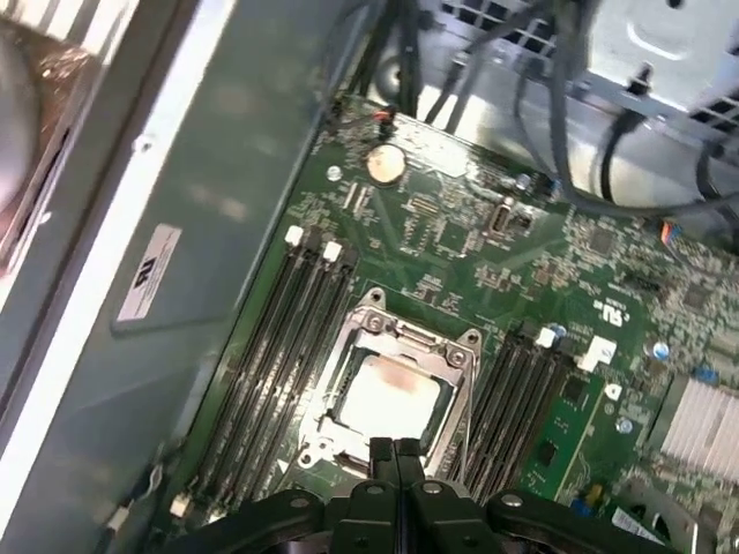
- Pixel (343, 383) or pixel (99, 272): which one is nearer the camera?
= pixel (99, 272)
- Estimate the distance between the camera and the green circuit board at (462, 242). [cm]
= 24.4
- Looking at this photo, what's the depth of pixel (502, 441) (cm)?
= 23.9
